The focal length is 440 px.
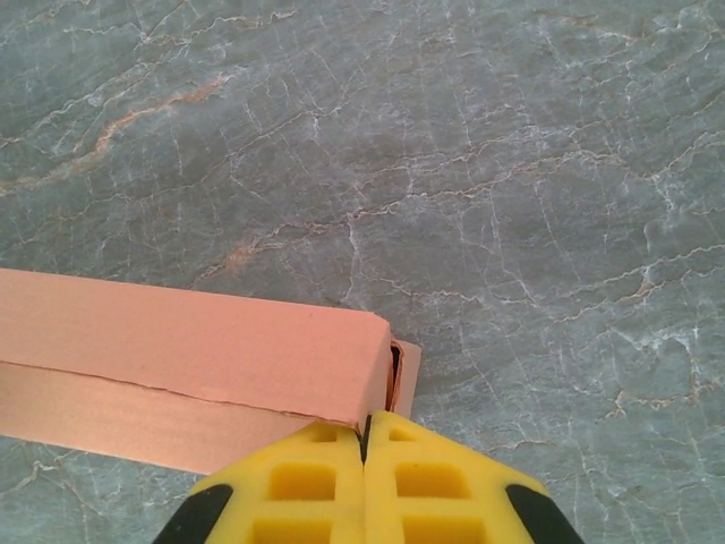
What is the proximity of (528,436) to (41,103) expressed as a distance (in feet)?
1.087

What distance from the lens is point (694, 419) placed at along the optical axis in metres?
0.187

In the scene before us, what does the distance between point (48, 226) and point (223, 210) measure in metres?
0.109

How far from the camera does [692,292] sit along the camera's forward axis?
195mm

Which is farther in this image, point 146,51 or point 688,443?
point 146,51

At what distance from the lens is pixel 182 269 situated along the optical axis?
0.773 ft

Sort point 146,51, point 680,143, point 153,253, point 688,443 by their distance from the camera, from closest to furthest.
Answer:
point 688,443 < point 680,143 < point 153,253 < point 146,51

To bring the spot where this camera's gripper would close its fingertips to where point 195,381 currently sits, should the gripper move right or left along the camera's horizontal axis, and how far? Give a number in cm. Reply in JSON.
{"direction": "left", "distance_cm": 3.5}

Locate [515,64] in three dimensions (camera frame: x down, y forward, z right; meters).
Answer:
(-0.105, 0.225, 0.076)

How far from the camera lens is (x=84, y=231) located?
249 millimetres

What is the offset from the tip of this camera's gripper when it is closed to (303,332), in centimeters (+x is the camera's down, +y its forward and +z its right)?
(-2.1, 0.3, -1.4)

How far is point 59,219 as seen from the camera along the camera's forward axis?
0.831ft

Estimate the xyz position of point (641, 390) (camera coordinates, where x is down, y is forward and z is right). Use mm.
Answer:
(53, 192, 120)

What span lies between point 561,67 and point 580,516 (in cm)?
21.0

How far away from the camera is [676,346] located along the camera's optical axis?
19.3 centimetres

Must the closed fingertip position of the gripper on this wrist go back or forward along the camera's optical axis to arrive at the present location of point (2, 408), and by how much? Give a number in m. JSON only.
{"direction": "forward", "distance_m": 0.025}

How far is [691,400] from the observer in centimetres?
18.8

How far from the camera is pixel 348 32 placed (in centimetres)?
24.3

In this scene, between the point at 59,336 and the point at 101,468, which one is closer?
the point at 59,336

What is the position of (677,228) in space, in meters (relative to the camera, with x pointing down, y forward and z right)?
(-0.018, 0.200, 0.142)

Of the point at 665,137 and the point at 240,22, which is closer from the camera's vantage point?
the point at 665,137

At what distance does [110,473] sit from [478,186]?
0.773ft

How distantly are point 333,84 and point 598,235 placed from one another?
0.156 meters

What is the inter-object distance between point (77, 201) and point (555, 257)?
26.2 centimetres

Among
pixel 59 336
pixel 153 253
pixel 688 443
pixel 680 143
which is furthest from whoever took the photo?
pixel 153 253

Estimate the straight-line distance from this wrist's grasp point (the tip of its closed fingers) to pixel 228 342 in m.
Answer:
0.036

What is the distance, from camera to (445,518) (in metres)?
0.056
